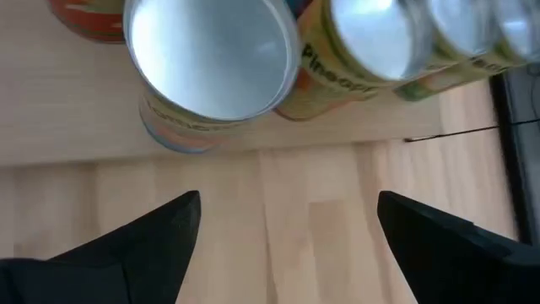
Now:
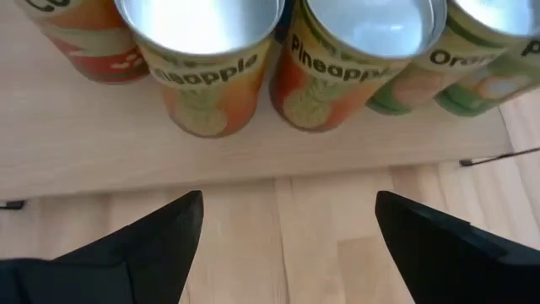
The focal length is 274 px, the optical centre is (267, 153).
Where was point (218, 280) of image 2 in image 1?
[209, 240]
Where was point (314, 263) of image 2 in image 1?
[290, 222]
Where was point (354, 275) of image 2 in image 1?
[321, 230]
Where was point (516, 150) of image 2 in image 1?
[441, 130]
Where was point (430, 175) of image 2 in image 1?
[382, 148]
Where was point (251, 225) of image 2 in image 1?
[237, 191]
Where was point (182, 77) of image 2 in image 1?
moved
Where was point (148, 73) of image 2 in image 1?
hidden
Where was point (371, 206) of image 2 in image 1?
[336, 173]
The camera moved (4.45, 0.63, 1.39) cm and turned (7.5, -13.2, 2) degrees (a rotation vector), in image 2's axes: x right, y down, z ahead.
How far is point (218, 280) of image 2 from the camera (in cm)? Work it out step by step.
Same point in image 1: (209, 240)
Lens distortion: small
Without the rotation = (209, 240) rotated by (-7.5, 13.2, -2) degrees = (276, 280)
Disparity in x = 276 - 218 = 58 px
Pixels from centre = 276 - 267 = 9 px
Depth = (focal length * move right - pixels from centre * move ahead) / disparity = (274 * 4.45 - 9 * 1.39) / 58 = (1219.3 - 12.51) / 58 = 1206.79 / 58 = 20.8 cm
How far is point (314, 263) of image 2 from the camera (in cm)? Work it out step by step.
Same point in image 1: (290, 222)
Lens distortion: small
Without the rotation = (290, 222) rotated by (-7.5, 13.2, -2) degrees = (362, 264)
Disparity in x = 362 - 314 = 48 px
Pixels from centre = 362 - 267 = 95 px
Depth = (focal length * move right - pixels from centre * move ahead) / disparity = (274 * 4.45 - 95 * 1.39) / 48 = (1219.3 - 132.05) / 48 = 1087.25 / 48 = 22.7 cm
